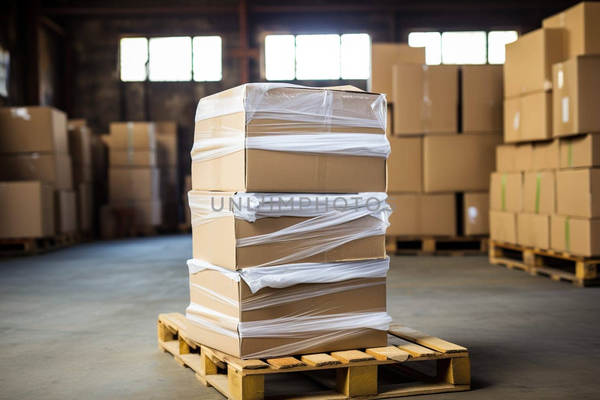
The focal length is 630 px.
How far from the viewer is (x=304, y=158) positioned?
2.74 m

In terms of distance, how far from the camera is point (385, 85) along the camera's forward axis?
8322 mm

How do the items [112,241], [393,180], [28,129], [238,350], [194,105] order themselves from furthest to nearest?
[194,105], [112,241], [28,129], [393,180], [238,350]

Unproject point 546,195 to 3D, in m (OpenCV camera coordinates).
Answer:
(2.40, -0.04, 6.16)

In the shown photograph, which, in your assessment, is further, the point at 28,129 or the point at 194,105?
the point at 194,105

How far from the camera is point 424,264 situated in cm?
723

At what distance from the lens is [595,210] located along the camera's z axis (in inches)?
215

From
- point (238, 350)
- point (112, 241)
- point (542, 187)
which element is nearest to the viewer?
point (238, 350)

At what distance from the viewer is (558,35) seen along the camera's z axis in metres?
6.13

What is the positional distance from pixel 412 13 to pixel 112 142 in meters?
7.35

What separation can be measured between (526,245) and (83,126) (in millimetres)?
8350

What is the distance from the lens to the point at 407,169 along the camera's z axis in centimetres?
803

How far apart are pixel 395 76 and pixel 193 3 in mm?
8318

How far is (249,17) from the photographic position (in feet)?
47.9

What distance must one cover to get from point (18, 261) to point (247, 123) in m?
6.62

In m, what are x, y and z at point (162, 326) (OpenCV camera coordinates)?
(-0.76, 0.70, 3.50)

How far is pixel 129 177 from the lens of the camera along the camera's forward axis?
1236cm

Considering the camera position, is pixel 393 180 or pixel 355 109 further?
pixel 393 180

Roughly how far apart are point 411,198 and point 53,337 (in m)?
5.18

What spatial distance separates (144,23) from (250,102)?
13.3 metres

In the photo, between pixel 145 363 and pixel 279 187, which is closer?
pixel 279 187

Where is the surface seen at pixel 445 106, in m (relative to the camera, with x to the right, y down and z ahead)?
(1.82, -1.17, 7.96)

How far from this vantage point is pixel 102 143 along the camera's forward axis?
44.4ft
